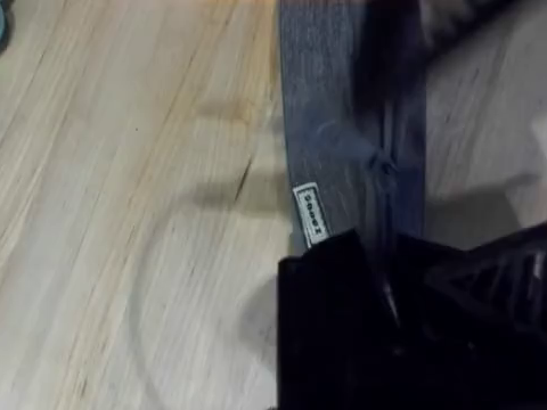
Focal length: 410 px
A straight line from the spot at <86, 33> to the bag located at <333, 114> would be 19.9 centimeters long.
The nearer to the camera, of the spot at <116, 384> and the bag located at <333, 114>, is the bag located at <333, 114>.
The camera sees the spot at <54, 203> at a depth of 29.2 centimeters.
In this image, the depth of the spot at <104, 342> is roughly 27.8 centimeters.
